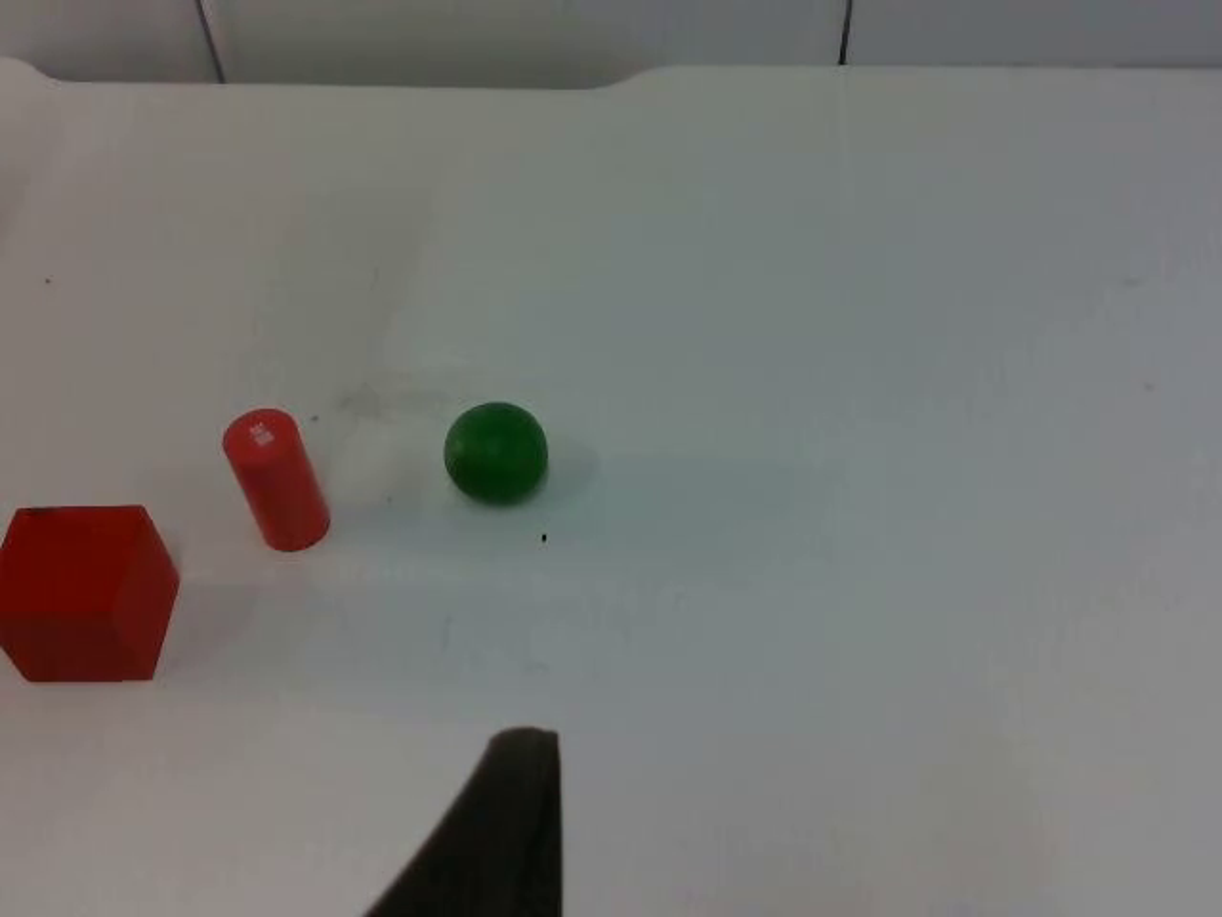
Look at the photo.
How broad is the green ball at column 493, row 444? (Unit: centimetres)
About 4.2 centimetres
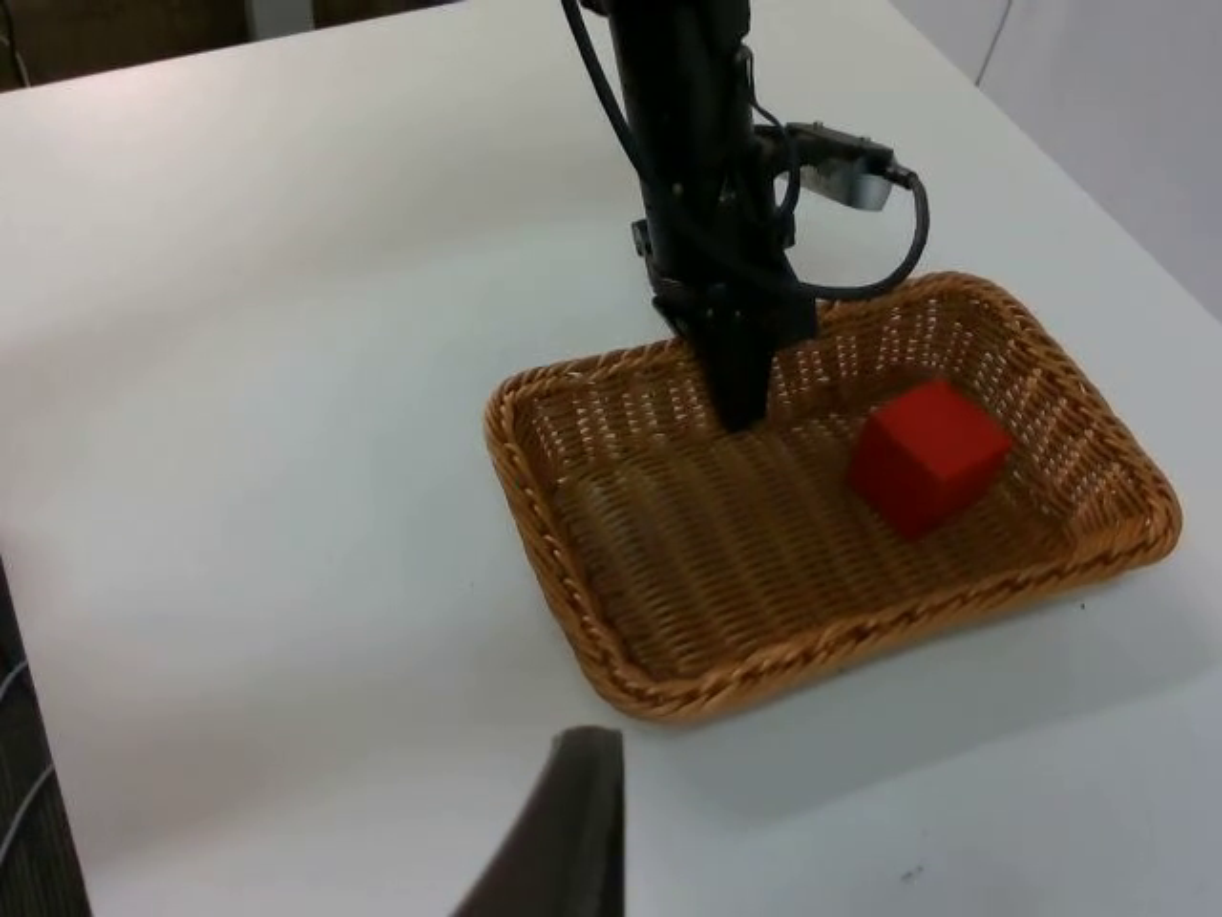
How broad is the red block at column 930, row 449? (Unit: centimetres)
About 7.0 centimetres
